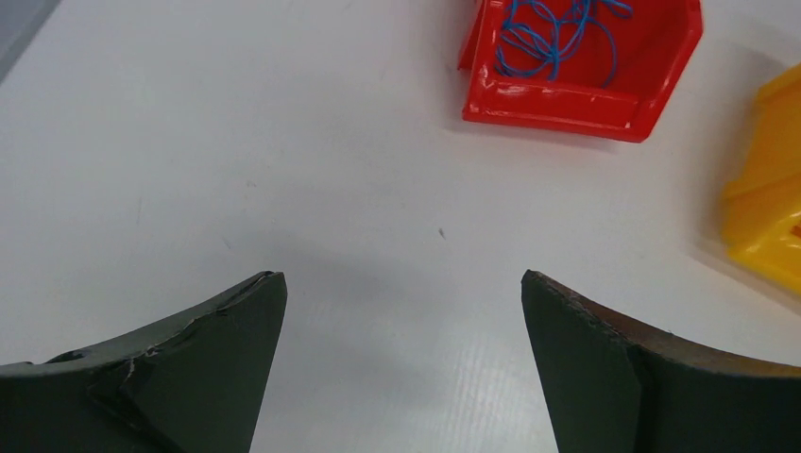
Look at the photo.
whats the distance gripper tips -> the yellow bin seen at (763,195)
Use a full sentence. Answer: The yellow bin sits 24.8 centimetres from the gripper's fingertips.
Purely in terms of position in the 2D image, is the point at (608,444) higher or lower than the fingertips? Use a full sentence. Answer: In the 2D image, the point at (608,444) appears lower than the fingertips.
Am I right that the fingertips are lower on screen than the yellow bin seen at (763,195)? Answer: Yes.
